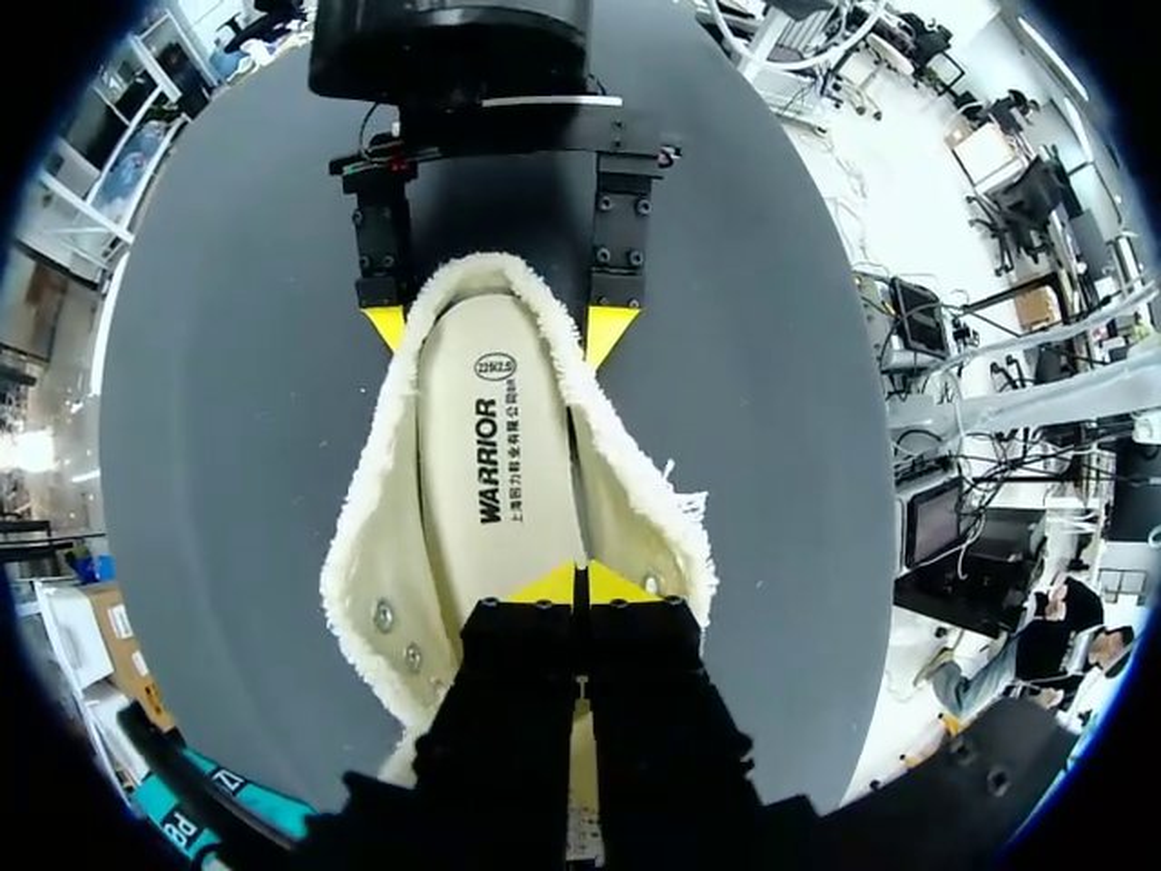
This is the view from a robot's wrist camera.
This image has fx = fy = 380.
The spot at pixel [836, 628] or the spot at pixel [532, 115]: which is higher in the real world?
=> the spot at pixel [532, 115]
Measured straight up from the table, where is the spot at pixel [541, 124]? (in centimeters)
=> 8.5 cm
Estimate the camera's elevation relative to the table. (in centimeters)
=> 17.5 cm
